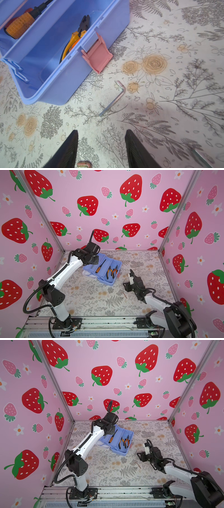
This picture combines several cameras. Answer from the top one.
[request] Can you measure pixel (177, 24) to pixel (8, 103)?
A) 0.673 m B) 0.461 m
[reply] B)
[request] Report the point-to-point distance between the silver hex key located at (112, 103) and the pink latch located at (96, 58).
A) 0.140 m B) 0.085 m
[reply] B)
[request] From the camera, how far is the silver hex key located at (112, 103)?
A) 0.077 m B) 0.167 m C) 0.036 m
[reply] B)
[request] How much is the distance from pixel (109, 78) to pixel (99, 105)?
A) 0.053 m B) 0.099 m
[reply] A)
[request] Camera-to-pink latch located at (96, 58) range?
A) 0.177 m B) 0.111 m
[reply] A)
